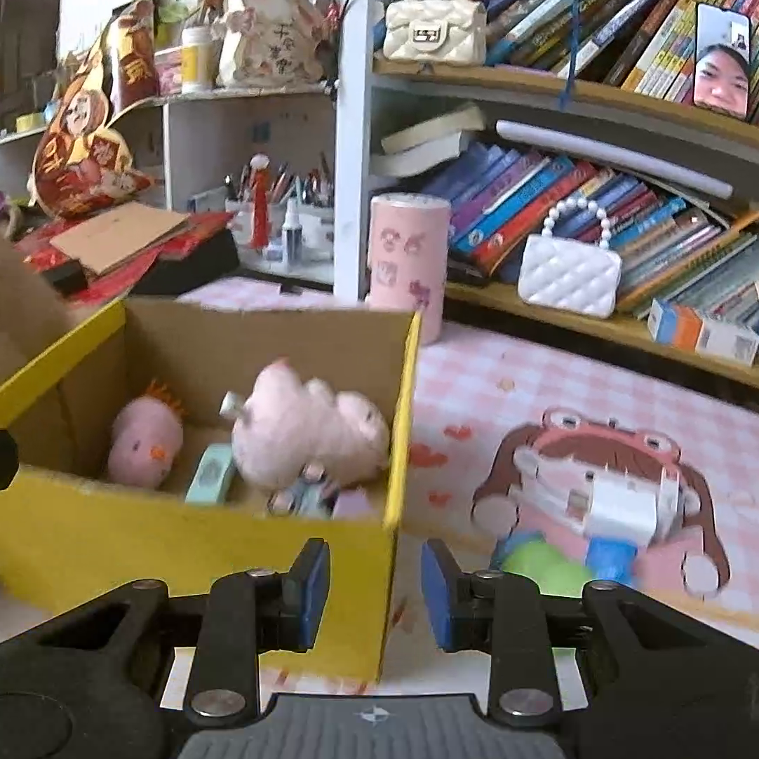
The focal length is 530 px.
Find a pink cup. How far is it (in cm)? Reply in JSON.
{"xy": [407, 246], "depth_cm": 54.2}
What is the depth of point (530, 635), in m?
0.073
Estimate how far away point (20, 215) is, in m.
0.959
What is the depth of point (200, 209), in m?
0.905
